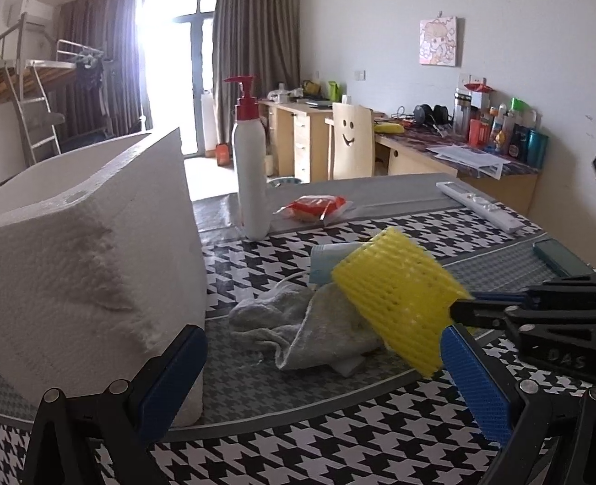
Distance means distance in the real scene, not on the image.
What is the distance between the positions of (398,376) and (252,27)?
3.93m

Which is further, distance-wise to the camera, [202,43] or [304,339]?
[202,43]

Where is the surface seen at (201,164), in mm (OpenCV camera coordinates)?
(-1228, -966, 3314)

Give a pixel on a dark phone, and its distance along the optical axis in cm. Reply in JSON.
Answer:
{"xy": [559, 260], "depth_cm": 27.3}

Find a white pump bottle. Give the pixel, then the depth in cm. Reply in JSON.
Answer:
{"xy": [250, 163], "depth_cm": 30.7}

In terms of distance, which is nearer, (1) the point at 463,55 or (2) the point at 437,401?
(2) the point at 437,401

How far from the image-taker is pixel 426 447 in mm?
135

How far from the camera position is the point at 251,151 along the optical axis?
30.3cm

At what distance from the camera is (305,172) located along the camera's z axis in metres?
1.99

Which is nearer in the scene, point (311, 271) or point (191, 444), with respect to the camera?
point (191, 444)

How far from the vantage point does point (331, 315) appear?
0.21m

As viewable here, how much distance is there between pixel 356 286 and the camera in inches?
8.33

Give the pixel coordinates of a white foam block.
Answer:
[78, 273]

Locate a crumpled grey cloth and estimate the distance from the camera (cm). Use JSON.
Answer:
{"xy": [303, 328], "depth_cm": 19.8}

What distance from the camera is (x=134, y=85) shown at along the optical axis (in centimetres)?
269.5

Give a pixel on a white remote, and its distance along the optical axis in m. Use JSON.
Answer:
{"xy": [481, 205], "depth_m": 0.406}

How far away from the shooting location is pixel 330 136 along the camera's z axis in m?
1.43

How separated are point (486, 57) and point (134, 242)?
4.906 feet

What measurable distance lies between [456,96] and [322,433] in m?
1.28

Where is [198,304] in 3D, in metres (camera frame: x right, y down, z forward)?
(-0.084, 0.051, 0.222)

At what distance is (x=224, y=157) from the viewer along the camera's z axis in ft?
10.57

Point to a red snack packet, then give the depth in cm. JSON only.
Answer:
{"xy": [316, 207], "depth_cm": 38.5}

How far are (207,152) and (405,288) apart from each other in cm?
387.0
